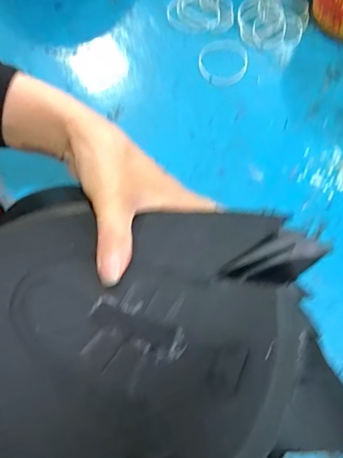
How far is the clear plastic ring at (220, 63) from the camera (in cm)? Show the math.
Endpoints: (198, 63), (248, 63)
True span: about 5.3 cm
Apparent span = 248 - 198 = 50 px
Focal length: about 400 px
Distance from the camera = focal length * true span / apparent span = 400 * 5.3 / 50 = 42.4 cm
